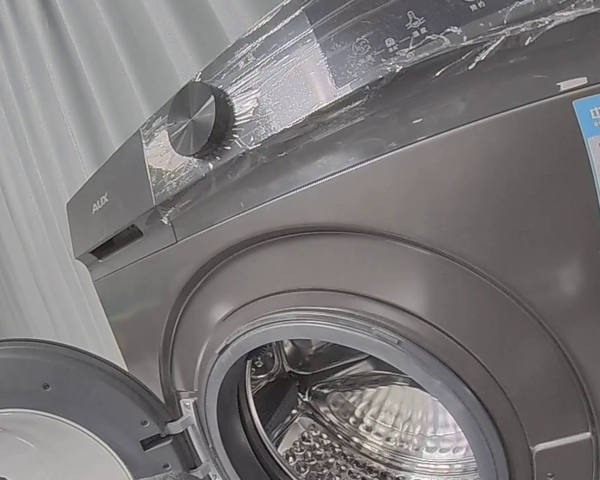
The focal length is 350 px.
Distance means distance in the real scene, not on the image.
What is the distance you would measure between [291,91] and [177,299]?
0.235m

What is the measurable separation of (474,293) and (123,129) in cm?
111.7

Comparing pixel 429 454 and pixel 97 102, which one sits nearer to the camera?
pixel 429 454

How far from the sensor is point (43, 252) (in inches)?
59.20

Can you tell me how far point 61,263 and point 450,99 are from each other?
172.0 centimetres

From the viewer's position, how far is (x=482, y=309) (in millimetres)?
225

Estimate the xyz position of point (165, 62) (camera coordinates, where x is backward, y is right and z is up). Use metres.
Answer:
(-0.923, -0.335, 0.512)

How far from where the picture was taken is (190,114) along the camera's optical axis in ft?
0.894

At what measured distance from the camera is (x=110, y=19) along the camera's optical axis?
0.967m

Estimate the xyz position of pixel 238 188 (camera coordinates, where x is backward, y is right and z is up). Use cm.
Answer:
(-28.2, -4.7, 4.1)

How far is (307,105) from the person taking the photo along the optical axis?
0.773 ft

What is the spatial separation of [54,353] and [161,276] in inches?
6.55

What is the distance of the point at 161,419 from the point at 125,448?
59 mm

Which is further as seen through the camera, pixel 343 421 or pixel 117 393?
pixel 343 421

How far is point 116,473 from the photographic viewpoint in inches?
13.08

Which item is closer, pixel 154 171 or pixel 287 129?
pixel 287 129

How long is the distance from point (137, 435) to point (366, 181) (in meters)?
0.371

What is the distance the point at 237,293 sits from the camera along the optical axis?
0.327 m

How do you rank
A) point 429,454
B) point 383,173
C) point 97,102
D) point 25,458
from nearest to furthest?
1. point 383,173
2. point 25,458
3. point 429,454
4. point 97,102

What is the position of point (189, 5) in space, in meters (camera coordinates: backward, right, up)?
(-0.855, -0.238, 0.635)

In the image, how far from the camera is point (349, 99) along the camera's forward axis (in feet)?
0.733

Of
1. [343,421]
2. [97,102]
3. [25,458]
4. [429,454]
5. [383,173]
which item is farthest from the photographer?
[97,102]

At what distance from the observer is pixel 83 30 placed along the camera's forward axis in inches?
40.43
